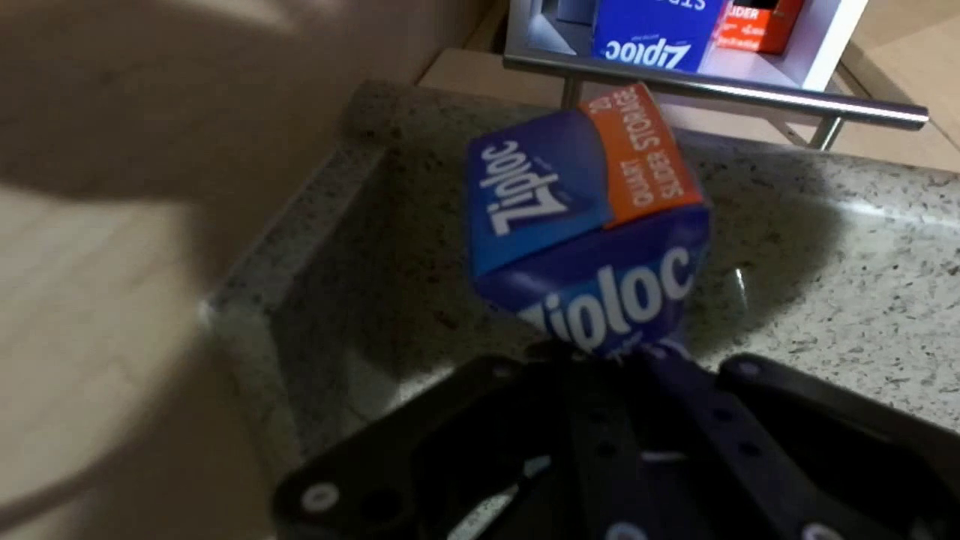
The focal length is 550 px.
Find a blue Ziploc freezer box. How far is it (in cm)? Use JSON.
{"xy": [588, 214], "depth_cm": 11.9}
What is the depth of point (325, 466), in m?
0.091
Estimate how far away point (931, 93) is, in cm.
37.4
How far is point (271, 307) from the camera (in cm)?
15.2
